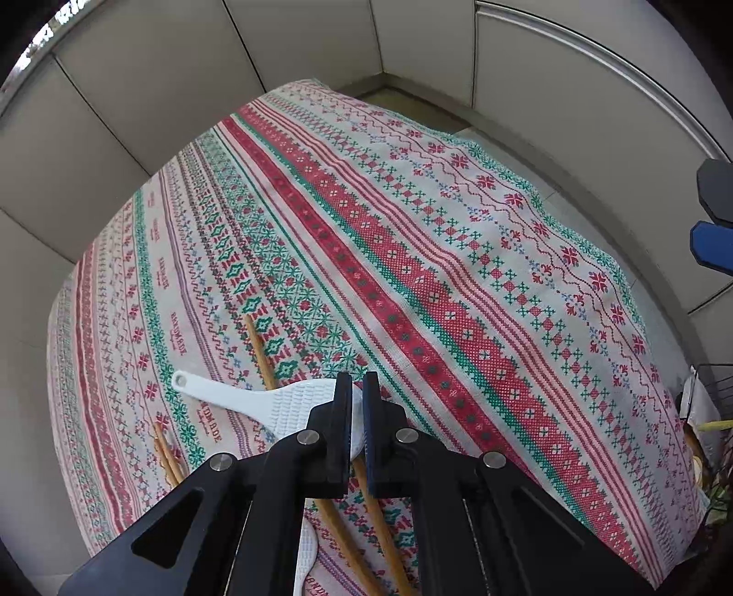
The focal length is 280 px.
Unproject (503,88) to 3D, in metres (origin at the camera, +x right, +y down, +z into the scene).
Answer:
(0.339, -0.515, 0.435)

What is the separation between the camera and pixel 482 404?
0.134m

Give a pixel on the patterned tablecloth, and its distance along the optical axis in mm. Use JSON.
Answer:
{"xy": [458, 275], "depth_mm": 160}

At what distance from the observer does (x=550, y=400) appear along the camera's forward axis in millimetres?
127

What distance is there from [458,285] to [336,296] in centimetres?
7.5

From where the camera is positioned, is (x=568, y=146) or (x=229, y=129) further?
(x=568, y=146)

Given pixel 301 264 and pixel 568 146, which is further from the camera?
pixel 568 146

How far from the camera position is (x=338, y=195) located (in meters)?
0.204

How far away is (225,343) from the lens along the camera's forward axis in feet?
0.587

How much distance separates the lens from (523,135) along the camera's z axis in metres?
0.501

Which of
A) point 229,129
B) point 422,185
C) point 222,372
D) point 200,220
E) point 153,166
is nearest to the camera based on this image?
point 222,372

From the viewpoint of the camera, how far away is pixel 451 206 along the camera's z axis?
18.3cm

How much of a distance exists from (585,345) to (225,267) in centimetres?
25.8

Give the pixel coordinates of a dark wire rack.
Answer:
(714,390)

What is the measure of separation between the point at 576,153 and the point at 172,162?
74.8 centimetres

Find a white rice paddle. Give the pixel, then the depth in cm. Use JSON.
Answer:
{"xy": [275, 400], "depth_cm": 15.0}

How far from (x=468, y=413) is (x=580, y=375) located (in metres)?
0.077

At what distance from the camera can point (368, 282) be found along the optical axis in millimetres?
174

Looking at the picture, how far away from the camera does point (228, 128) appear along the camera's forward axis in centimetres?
28.5

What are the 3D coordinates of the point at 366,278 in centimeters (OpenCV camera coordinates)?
(0.5, -2.0, 17.5)
